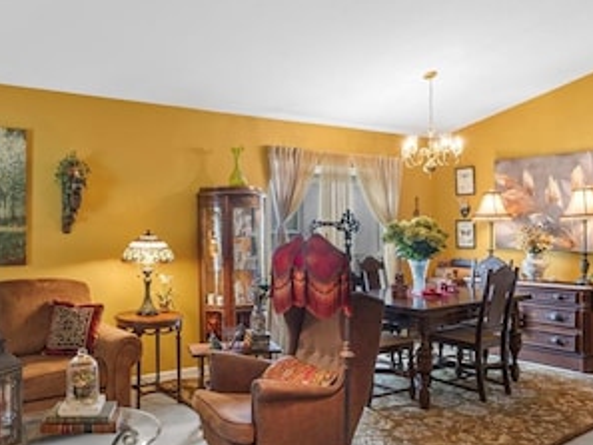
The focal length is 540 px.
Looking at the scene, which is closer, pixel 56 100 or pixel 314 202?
pixel 56 100

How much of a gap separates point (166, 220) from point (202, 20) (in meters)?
1.94

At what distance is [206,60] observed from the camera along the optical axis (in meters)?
4.32

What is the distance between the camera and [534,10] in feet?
15.4

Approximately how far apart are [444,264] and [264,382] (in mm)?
4762

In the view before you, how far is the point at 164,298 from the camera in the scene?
467 cm

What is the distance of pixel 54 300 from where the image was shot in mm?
3809

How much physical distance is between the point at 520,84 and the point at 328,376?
460cm

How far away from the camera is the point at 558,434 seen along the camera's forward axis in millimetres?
4002

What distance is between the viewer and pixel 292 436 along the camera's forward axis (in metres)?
2.83

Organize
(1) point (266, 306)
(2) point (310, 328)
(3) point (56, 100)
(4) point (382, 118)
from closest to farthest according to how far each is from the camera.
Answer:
(2) point (310, 328), (3) point (56, 100), (1) point (266, 306), (4) point (382, 118)

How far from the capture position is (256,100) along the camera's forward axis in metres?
5.29

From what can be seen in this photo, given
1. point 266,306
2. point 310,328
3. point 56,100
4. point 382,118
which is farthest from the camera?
point 382,118

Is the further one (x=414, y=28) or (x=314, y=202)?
(x=314, y=202)

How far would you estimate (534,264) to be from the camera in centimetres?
636

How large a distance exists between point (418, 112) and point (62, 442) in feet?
17.8

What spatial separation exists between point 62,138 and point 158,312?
66.1 inches

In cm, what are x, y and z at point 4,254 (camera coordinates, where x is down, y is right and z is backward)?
(26, -233, -393)

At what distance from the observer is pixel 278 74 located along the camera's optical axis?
484 cm

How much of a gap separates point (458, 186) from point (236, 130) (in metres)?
3.31

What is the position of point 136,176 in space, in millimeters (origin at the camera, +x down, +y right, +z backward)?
(-421, -1479, -4745)

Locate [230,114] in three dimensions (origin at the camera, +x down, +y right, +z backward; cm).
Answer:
(-110, -71, -545)
